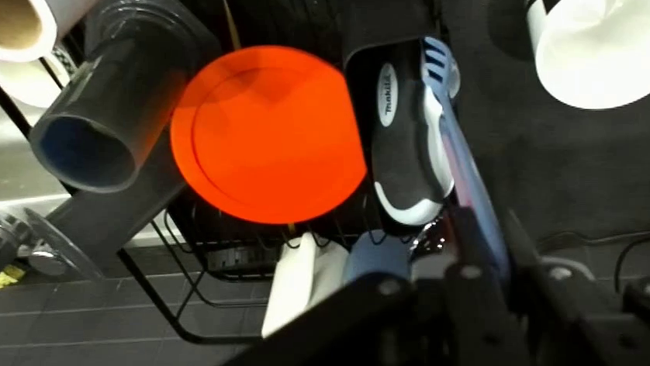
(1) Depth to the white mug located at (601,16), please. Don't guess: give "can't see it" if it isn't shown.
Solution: Approximately 384 mm
